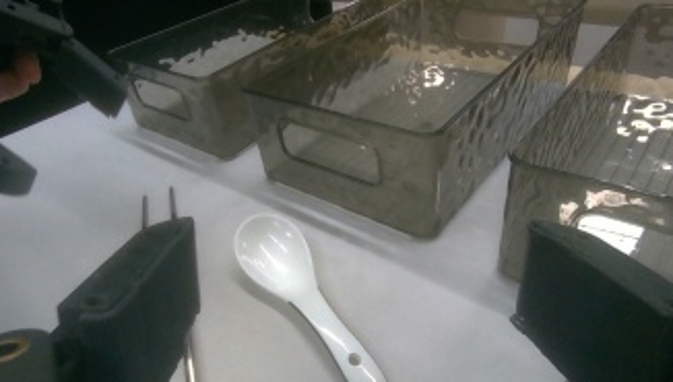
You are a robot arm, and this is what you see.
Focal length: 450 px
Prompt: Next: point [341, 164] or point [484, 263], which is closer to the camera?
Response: point [484, 263]

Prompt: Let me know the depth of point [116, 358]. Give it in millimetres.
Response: 63 millimeters

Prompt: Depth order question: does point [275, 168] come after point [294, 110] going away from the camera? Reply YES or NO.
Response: YES

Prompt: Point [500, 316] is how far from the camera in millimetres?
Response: 232 millimeters

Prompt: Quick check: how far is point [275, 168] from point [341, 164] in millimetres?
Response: 51 millimeters

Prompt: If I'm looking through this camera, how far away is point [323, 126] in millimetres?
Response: 280 millimeters

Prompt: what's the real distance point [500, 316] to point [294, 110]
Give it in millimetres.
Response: 170 millimeters

